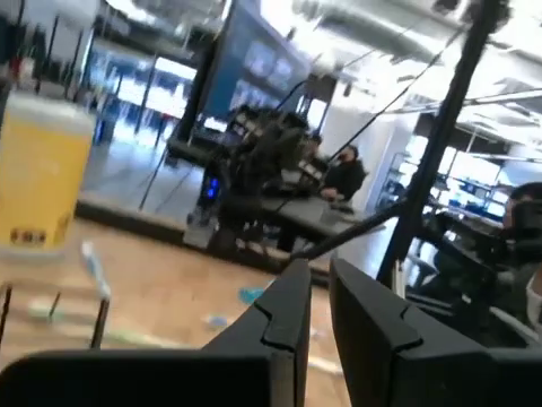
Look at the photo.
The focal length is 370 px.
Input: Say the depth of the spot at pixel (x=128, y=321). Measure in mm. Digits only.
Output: 451
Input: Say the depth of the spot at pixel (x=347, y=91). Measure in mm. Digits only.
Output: 4919
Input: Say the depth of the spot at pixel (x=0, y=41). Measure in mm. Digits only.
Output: 4091
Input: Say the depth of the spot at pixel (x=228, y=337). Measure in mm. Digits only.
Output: 63
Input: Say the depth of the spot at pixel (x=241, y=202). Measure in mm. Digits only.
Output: 733
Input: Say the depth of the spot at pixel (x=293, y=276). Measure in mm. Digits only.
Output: 92
